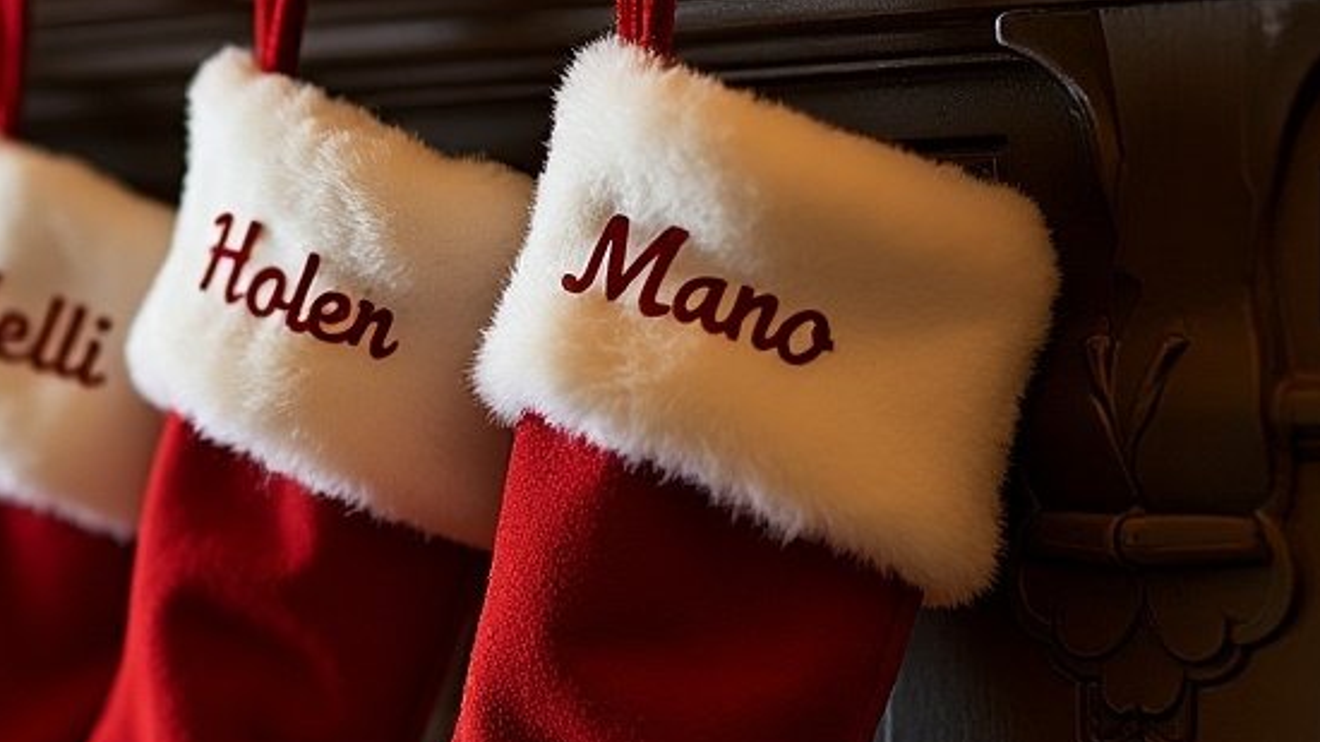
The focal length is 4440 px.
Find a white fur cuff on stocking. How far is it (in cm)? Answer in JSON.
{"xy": [776, 313], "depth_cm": 138.1}
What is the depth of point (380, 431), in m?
1.475
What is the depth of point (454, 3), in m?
1.515
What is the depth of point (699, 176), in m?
1.374
